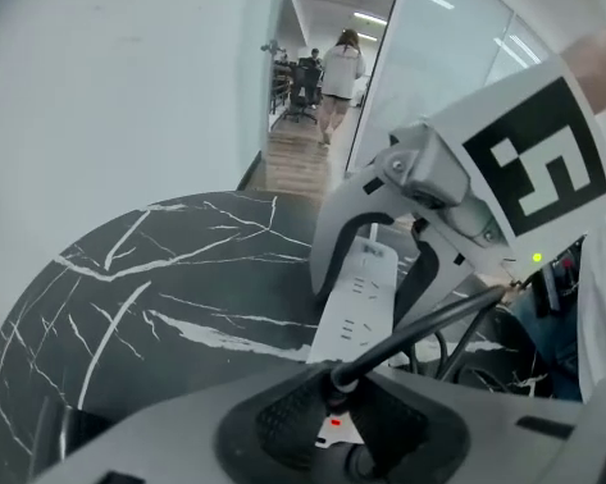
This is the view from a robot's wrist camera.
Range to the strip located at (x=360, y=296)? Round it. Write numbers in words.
Fourteen centimetres
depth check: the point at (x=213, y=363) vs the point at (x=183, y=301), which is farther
The point at (x=183, y=301)
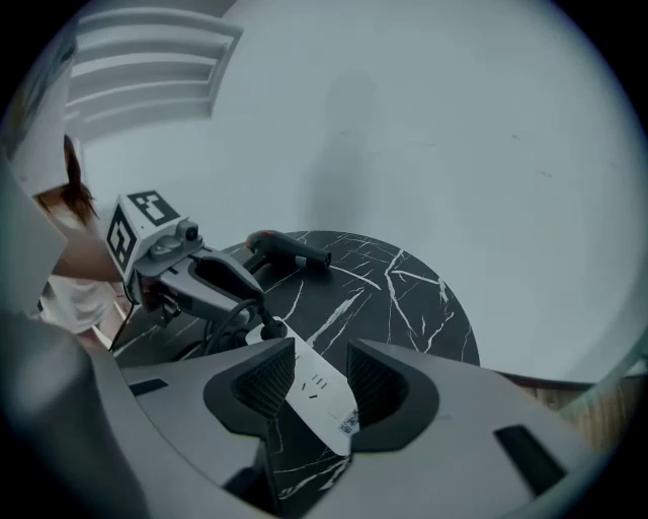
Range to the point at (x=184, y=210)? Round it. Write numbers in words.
Seventy-two centimetres
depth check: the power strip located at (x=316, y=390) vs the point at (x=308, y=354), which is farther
The point at (x=308, y=354)
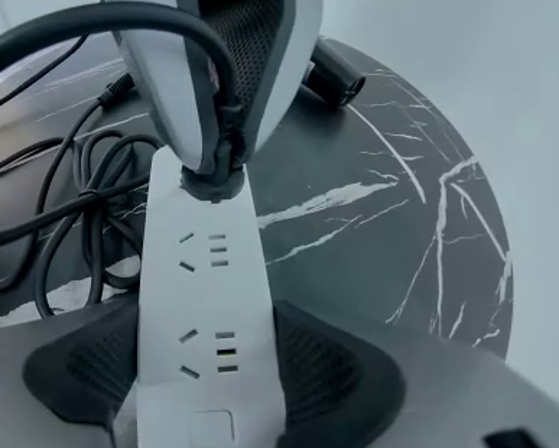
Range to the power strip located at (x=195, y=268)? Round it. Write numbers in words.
Nine centimetres
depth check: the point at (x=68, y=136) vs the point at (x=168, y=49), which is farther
The point at (x=68, y=136)
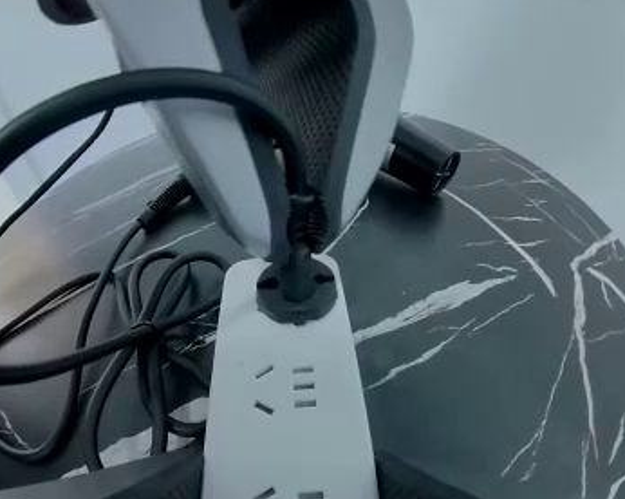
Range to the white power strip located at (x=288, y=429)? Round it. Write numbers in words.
Eight centimetres
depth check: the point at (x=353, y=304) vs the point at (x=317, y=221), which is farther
The point at (x=353, y=304)
